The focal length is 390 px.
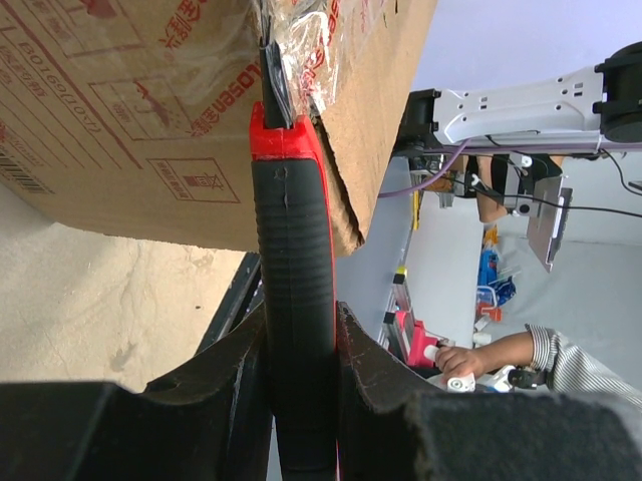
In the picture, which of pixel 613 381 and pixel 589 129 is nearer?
pixel 589 129

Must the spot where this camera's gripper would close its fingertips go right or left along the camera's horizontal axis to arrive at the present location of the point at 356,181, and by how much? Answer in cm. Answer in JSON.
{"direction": "right", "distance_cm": 1.9}

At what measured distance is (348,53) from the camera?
4.71 inches

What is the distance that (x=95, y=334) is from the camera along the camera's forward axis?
0.846 feet

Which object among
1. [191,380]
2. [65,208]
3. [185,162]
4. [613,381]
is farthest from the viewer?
[613,381]

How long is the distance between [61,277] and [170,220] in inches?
4.48

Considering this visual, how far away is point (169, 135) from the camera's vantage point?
4.97 inches

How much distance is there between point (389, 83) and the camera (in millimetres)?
168

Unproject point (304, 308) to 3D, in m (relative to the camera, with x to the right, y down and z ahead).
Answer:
(-0.005, 0.015, 0.092)

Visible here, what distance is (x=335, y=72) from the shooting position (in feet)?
0.377

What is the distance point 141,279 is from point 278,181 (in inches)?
9.67

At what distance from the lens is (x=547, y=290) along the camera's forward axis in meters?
2.913

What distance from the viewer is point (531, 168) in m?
0.920

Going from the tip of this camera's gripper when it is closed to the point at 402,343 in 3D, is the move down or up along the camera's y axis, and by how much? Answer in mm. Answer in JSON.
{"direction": "down", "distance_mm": 240}

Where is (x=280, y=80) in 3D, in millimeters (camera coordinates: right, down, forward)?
(-10, -35, 83)

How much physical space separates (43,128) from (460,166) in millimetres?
1191

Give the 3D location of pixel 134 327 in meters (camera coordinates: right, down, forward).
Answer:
(-0.142, 0.062, 0.286)

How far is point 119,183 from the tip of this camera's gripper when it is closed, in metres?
0.092

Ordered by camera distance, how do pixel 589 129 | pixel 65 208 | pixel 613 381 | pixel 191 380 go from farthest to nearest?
pixel 613 381 → pixel 589 129 → pixel 65 208 → pixel 191 380

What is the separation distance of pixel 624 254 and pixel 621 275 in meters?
0.190

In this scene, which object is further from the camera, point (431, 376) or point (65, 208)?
point (431, 376)

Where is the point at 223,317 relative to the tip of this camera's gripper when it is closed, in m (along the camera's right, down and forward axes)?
(-0.094, 0.048, 0.235)

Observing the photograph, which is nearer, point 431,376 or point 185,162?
point 185,162

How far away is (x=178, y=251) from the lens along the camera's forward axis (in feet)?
1.055

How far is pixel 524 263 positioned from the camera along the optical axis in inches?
120.25

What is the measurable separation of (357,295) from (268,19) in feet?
2.197

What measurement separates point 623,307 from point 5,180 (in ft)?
11.244
